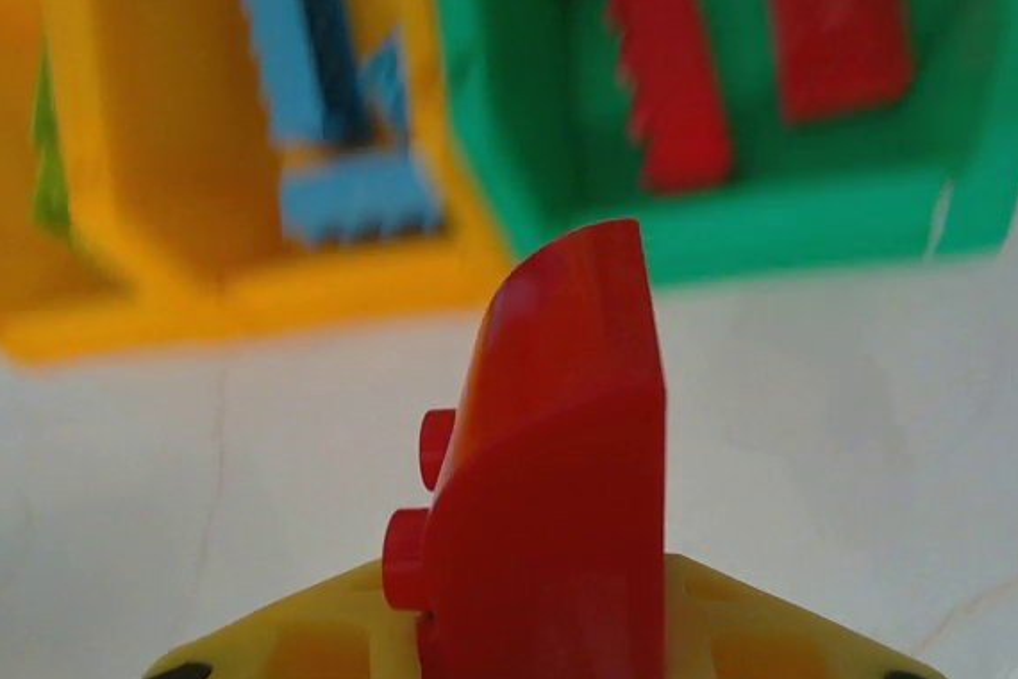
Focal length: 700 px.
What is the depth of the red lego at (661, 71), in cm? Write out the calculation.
Physical size ≈ 2.2 cm
Endpoints: (631, 79), (713, 59)
Apparent size = √((713 - 631)² + (79 - 59)²) = 84 px
Distance = focal length × physical size / apparent size = 700 × 2.2 / 84 = 18.3 cm
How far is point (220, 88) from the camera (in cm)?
24.4
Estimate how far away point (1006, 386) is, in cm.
19.4
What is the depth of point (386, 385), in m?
0.267
